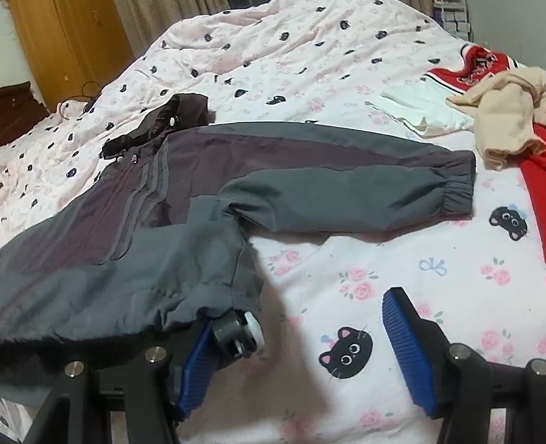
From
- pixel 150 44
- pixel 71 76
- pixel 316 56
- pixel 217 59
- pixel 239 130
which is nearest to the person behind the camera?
pixel 239 130

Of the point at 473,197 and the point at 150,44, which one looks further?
the point at 150,44

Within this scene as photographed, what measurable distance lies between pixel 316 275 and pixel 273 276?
3.2 cm

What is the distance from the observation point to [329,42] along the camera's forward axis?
64.2 cm

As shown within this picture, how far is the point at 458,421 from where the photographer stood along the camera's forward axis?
4.3 centimetres

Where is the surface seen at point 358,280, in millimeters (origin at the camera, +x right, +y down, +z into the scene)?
(56, 39, 189)

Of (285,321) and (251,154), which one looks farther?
(251,154)

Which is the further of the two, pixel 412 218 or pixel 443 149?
pixel 443 149

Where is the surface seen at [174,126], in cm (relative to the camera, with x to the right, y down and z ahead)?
(-14.8, -14.0, 41.1)

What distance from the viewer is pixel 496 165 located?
0.689 feet

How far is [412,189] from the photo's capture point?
0.629 ft

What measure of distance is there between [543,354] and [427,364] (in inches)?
5.25

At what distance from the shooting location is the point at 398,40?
56.6 centimetres

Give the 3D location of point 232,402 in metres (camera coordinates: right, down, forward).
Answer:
(-0.028, 0.111, 0.159)

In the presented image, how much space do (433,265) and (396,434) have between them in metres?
0.11

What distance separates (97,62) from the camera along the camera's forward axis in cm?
148.8

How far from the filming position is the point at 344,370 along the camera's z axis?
155 mm

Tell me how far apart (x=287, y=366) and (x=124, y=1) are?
2.49 meters

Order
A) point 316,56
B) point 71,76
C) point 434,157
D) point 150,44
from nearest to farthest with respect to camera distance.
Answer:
point 434,157 → point 316,56 → point 71,76 → point 150,44

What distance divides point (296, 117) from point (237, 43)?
54.0 centimetres

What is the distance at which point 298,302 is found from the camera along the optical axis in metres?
0.19

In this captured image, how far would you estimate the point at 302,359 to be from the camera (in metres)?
0.17

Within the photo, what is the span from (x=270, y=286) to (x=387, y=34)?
720 mm
